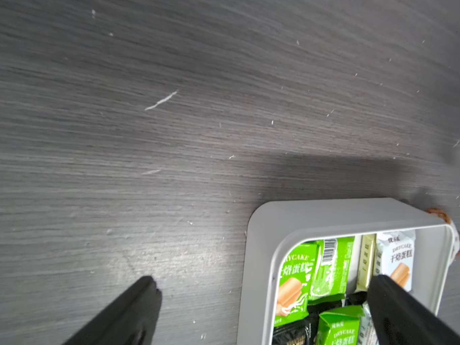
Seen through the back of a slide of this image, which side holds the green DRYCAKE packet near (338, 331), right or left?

left

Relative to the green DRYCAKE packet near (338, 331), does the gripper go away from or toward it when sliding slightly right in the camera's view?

toward

